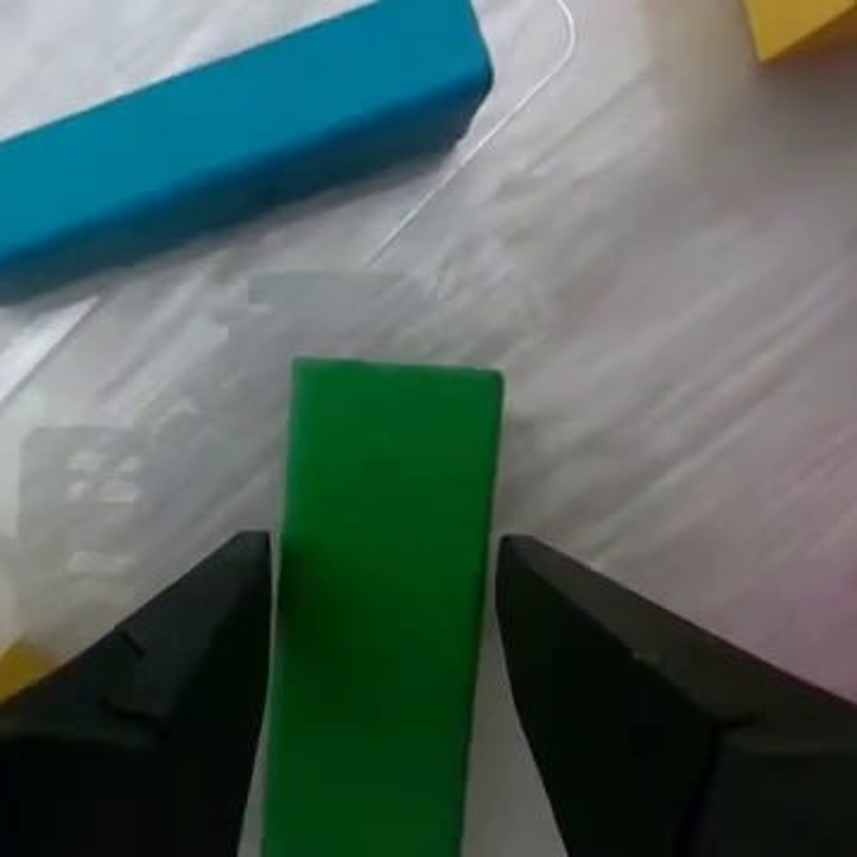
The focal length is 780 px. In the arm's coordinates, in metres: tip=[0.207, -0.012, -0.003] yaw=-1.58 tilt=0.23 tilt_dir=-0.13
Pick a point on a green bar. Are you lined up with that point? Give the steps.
Green bar: at (384, 572)
Where the gripper would land: (393, 559)
Gap right in the picture ~ -0.003 m
Gap up in the picture ~ 0.004 m
Picture right, in the arm's axes = (cos(yaw), sin(yaw)) = (cos(-1.58), sin(-1.58)) = (-0.009, -1.000)
Picture up, in the arm's axes = (-sin(yaw), cos(yaw)) = (1.000, -0.009)
Move = gap right * picture right + gap up * picture up = -0.003 * (-0.009, -1.000) + 0.004 * (1.000, -0.009) = (0.004, 0.003) m
Target = tip + move = (0.207, -0.012) + (0.004, 0.003) = (0.211, -0.009) m
Length of the move = sqrt(0.004**2 + 0.003**2) = 0.005 m
Lined up (within 0.02 m)? 0.005 < 0.02, so yes
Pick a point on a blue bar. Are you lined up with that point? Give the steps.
Blue bar: at (186, 148)
Where the gripper would land: (393, 559)
Gap right in the picture ~ -0.025 m
Gap up in the picture ~ 0.053 m
Picture right, in the arm's axes = (cos(yaw), sin(yaw)) = (cos(-1.58), sin(-1.58)) = (-0.009, -1.000)
Picture up, in the arm's axes = (-sin(yaw), cos(yaw)) = (1.000, -0.009)
Move = gap right * picture right + gap up * picture up = -0.025 * (-0.009, -1.000) + 0.053 * (1.000, -0.009) = (0.053, 0.025) m
Target = tip + move = (0.207, -0.012) + (0.053, 0.025) = (0.260, 0.013) m
Length of the move = sqrt(0.053**2 + 0.025**2) = 0.059 m
Lined up (within 0.02 m)? 0.059 >= 0.02, so no
